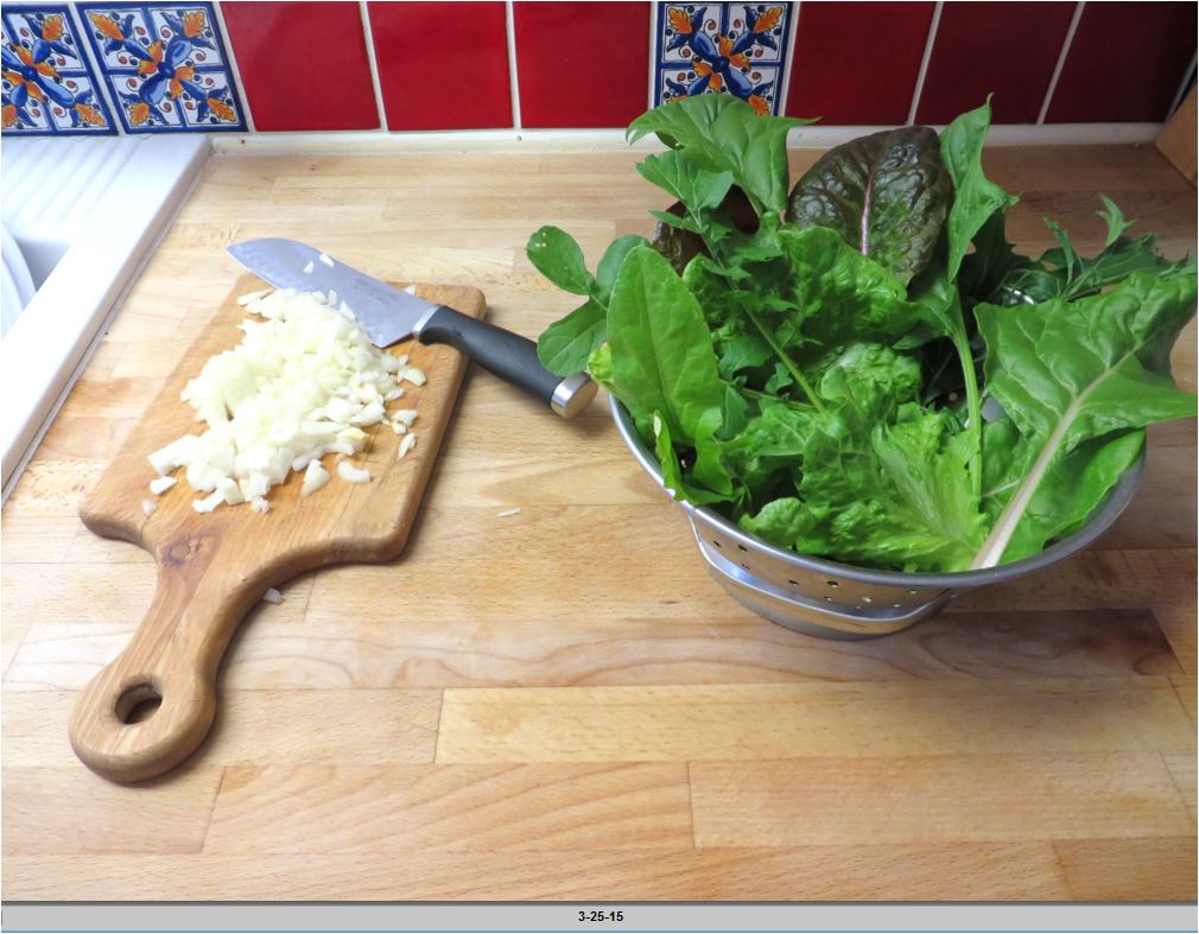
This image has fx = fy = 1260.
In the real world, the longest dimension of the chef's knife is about 25.2 centimetres.
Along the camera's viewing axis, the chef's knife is 82.0 centimetres out.
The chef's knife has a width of 3.7 centimetres.
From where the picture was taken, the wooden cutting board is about 69.7 centimetres away.
